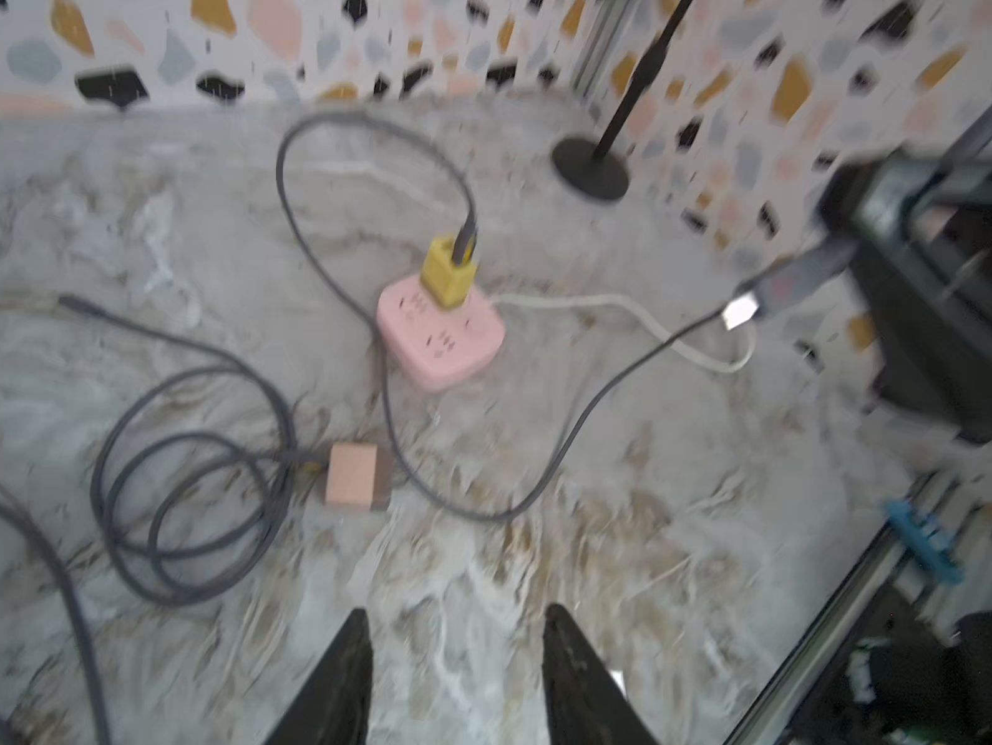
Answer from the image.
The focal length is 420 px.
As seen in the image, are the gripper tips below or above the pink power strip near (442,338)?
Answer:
In the image, the gripper tips are below the pink power strip near (442,338).
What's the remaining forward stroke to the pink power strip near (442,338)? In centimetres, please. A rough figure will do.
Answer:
28 centimetres.
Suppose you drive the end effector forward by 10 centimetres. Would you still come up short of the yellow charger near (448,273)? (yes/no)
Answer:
Yes.
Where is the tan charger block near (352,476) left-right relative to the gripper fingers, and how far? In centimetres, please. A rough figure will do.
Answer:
Left 7 centimetres.
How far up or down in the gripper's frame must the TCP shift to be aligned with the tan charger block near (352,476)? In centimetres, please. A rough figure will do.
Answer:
It's 9 centimetres down.
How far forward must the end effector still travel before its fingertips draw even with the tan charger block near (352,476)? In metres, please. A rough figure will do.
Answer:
0.17 metres.
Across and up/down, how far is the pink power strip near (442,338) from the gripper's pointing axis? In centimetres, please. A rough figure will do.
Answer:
The gripper should go 1 centimetre left and 4 centimetres down.
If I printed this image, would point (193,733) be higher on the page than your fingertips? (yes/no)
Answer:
No.
